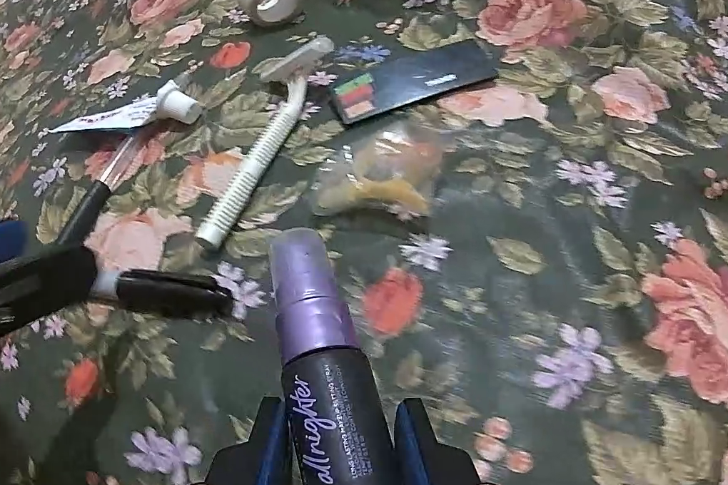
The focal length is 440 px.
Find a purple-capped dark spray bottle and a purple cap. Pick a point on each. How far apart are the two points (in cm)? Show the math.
Purple-capped dark spray bottle: pixel (342, 446), depth ~ 9.7 cm
Purple cap: pixel (315, 317), depth ~ 11.8 cm
Offset in the image plane ~ 3.0 cm
Depth offset = 11.8 - 9.7 = 2.1 cm
Straight-line distance = sqrt(offset in the image plane**2 + depth offset**2) = sqrt(3.0**2 + 2.1**2) = 3.7 cm
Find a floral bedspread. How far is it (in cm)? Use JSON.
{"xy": [652, 298], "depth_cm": 12.0}
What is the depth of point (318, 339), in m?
0.113
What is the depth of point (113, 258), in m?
0.176
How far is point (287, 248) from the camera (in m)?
0.140
